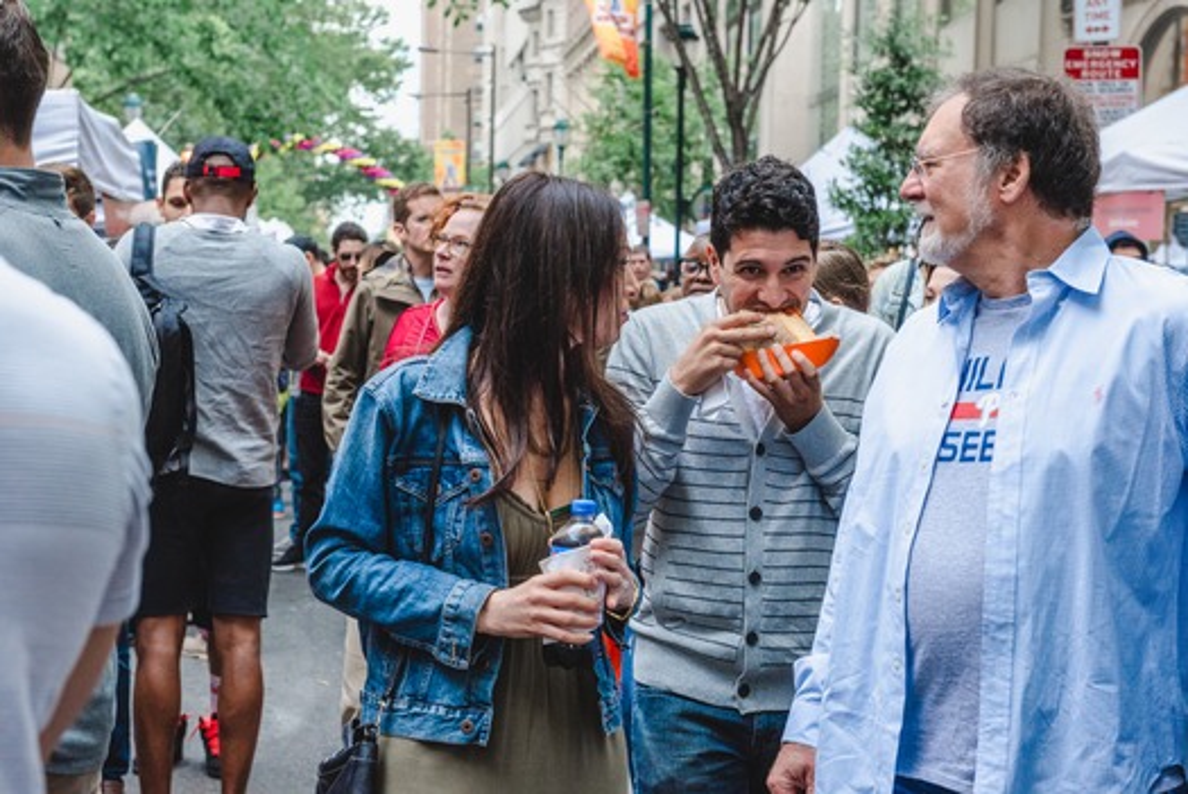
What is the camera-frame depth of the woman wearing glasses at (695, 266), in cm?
1110.9
